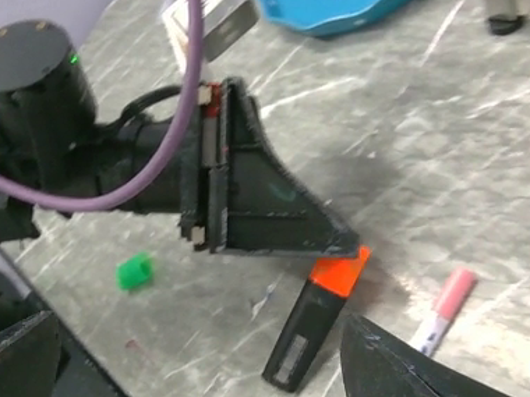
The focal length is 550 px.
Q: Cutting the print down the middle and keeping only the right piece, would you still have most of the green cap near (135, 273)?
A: No
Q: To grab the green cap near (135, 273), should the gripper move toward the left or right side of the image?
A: Left
